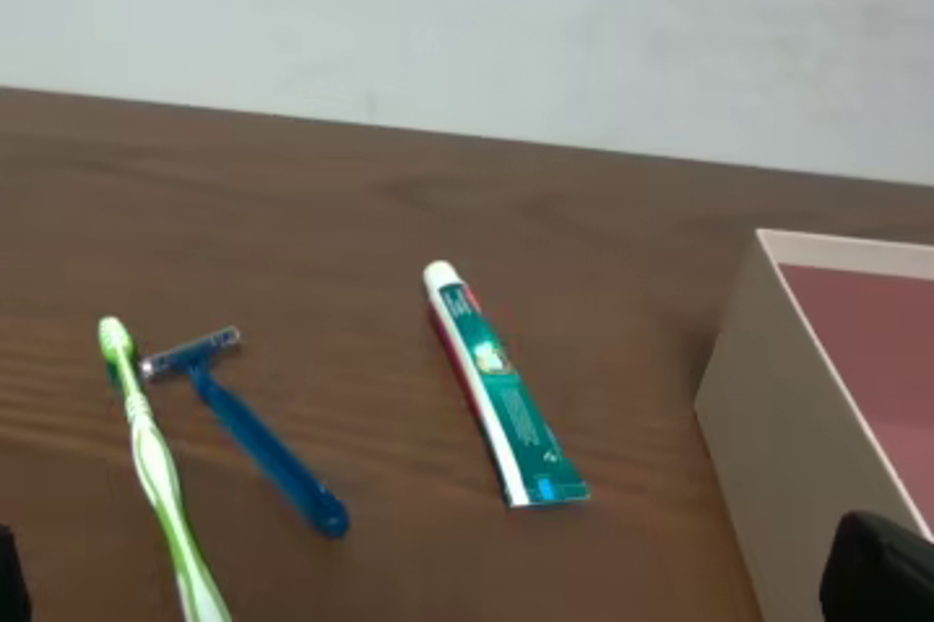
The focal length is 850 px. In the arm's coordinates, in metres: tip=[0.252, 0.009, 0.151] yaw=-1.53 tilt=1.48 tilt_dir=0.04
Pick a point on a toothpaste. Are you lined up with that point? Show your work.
Toothpaste: pixel (534, 467)
Spot straight below the gripper: below the picture
Gap right in the picture ≈ 0.065 m
Gap up in the picture ≈ 0.172 m
Picture right, in the arm's axes = (cos(yaw), sin(yaw)) = (cos(-1.53), sin(-1.53)) = (0.041, -0.999)
Picture up, in the arm's axes = (-sin(yaw), cos(yaw)) = (0.999, 0.041)
Move = gap right × picture right + gap up × picture up = 0.065 × (0.041, -0.999) + 0.172 × (0.999, 0.041) = (0.174, -0.058) m
New position = tip + move = (0.252, 0.009) + (0.174, -0.058) = (0.426, -0.049) m
Length of the move = √(0.174² + (-0.058)²) = 0.183 m
Lined up (within 0.02 m)? 0.183 ≥ 0.02, so no
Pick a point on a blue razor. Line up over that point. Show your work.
Blue razor: pixel (193, 355)
Spot straight below the gripper: below the picture
Gap right in the picture ≈ -0.079 m
Gap up in the picture ≈ 0.232 m
Picture right, in the arm's axes = (cos(yaw), sin(yaw)) = (cos(-1.53), sin(-1.53)) = (0.041, -0.999)
Picture up, in the arm's axes = (-sin(yaw), cos(yaw)) = (0.999, 0.041)
Move = gap right × picture right + gap up × picture up = -0.079 × (0.041, -0.999) + 0.232 × (0.999, 0.041) = (0.229, 0.088) m
New position = tip + move = (0.252, 0.009) + (0.229, 0.088) = (0.481, 0.097) m
Length of the move = √(0.229² + 0.088²) = 0.245 m
Already lined up (within 0.02 m)? 0.245 ≥ 0.02, so no
